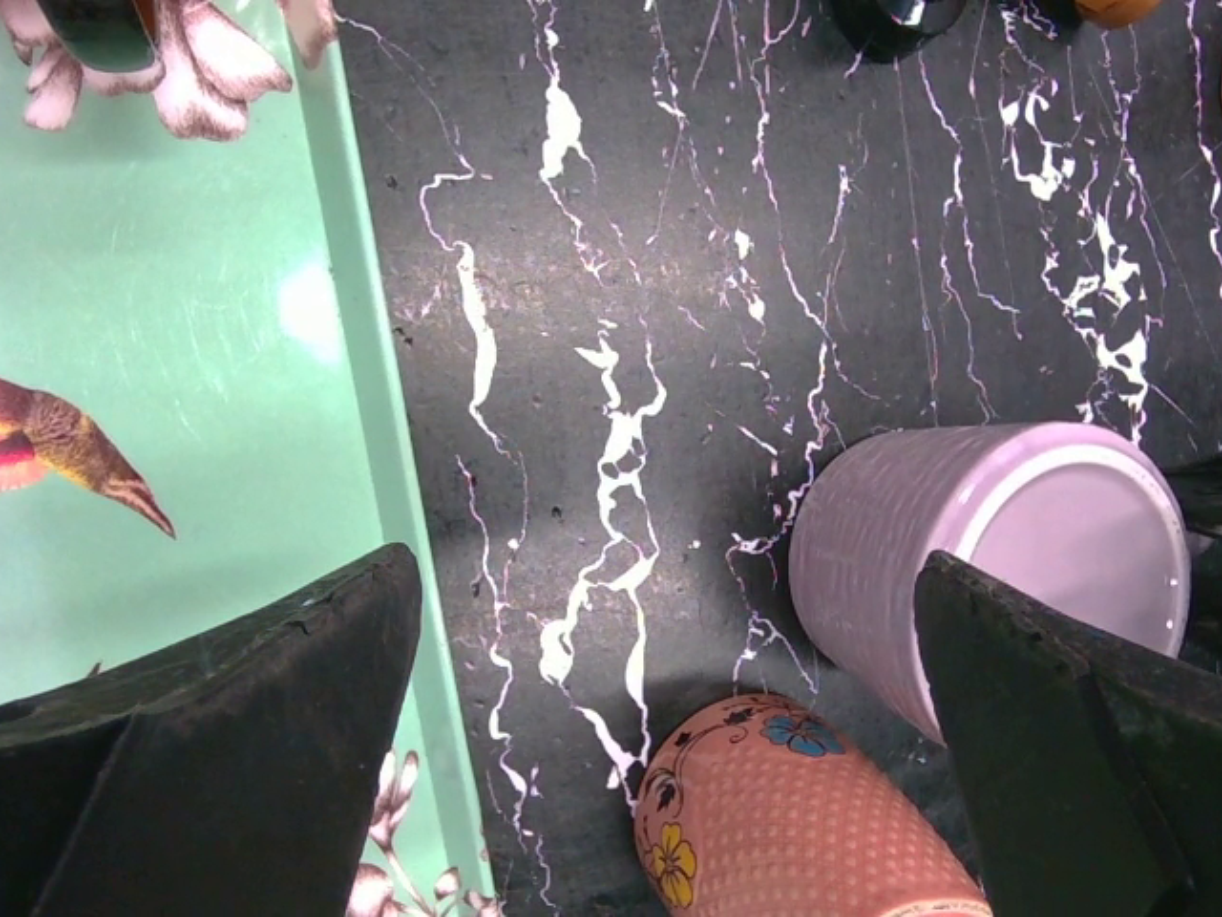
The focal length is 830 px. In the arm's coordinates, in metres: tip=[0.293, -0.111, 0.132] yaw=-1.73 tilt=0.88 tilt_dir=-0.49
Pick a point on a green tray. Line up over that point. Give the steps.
Green tray: at (155, 266)
Where the gripper would land: (533, 501)
Offset right in the picture ≈ -0.100 m
Offset up in the picture ≈ 0.065 m
Picture right, in the arm's axes = (cos(yaw), sin(yaw)) = (cos(-1.73), sin(-1.73)) = (-0.159, -0.987)
Picture up, in the arm's axes = (-sin(yaw), cos(yaw)) = (0.987, -0.159)
Move = offset right * picture right + offset up * picture up = -0.100 * (-0.159, -0.987) + 0.065 * (0.987, -0.159) = (0.080, 0.088) m
Target = tip + move = (0.293, -0.111) + (0.080, 0.088) = (0.373, -0.023) m
Length of the move = sqrt(0.080^2 + 0.088^2) = 0.119 m
Lined up before the move (within 0.02 m)? 0.119 >= 0.02, so no
